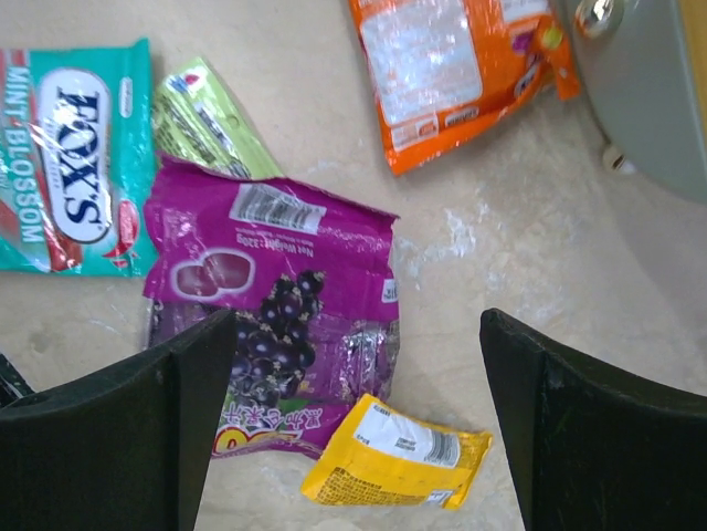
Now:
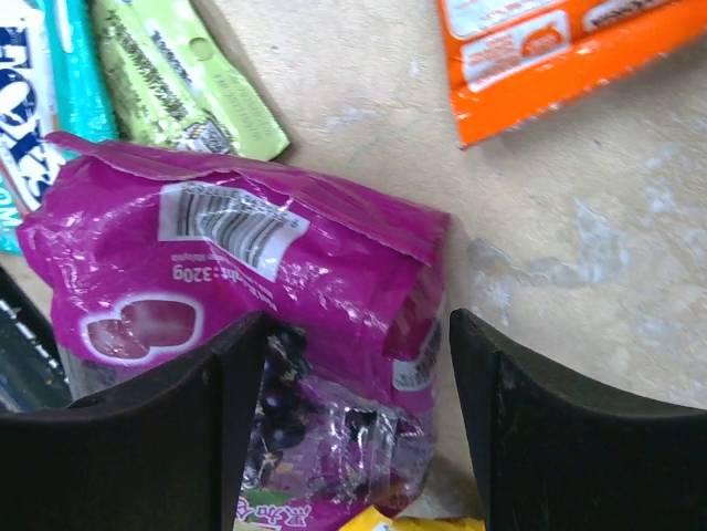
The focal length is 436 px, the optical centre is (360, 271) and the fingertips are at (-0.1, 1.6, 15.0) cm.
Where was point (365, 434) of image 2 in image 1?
[356, 350]
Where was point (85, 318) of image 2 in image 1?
[178, 264]
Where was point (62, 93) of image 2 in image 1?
[115, 142]
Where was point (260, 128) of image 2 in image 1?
[267, 170]
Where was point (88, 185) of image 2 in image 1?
[181, 185]
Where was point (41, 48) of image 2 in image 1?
[105, 113]
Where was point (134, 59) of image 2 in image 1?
[179, 125]
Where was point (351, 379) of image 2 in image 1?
[350, 308]
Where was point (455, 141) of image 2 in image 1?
[384, 179]
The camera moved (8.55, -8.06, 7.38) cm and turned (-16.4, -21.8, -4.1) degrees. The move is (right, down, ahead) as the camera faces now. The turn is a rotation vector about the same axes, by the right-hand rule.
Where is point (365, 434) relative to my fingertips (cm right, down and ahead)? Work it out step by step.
Same point in image 1: (356, 350)
Lens distortion: small
Without the rotation = (356, 350) rotated by (16.4, 21.8, 4.1) degrees = (528, 230)
Disparity in y = 230 - 434 = -204 px
Pixels from centre = 230 - 271 = -41 px
Depth = (focal length × move down - pixels from centre × move ahead) / disparity = (436 × (-8.06) - (-41) × 7.38) / (-204) = (-3514.16 - (-302.58)) / (-204) = -3211.58 / (-204) = 15.7 cm
Right of the camera = (x - centre x) × depth / focal length = (365 - 360) × 15.7 / 436 = 0.2 cm
Down from the camera = (y - centre y) × depth / focal length = (434 - 271) × 15.7 / 436 = 5.9 cm
From the fingertips = (right, down, depth) - fingertips = (0.2, 5.9, 15.7) - (-0.1, 1.6, 15.0) = (0.3, 4.3, 0.7) cm
Between the fingers? no
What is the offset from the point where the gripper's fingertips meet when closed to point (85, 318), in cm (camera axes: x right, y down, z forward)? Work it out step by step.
Same point in image 1: (178, 264)
Lens distortion: small
Without the rotation = (178, 264) rotated by (16.4, 21.8, 4.1) degrees = (356, 132)
Disparity in x = 356 - 85 = 271 px
Pixels from centre = 356 - 360 = -4 px
Depth = (focal length × move right - pixels from centre × move ahead) / disparity = (436 × 8.55 - (-4) × 7.38) / 271 = (3727.8 - (-29.52)) / 271 = 3757.32 / 271 = 13.9 cm
Right of the camera = (x - centre x) × depth / focal length = (85 - 360) × 13.9 / 436 = -8.8 cm
Down from the camera = (y - centre y) × depth / focal length = (318 - 271) × 13.9 / 436 = 1.5 cm
From the fingertips = (right, down, depth) - fingertips = (-8.8, 1.5, 13.9) - (-0.1, 1.6, 15.0) = (-8.7, -0.1, -1.1) cm
Between the fingers? no
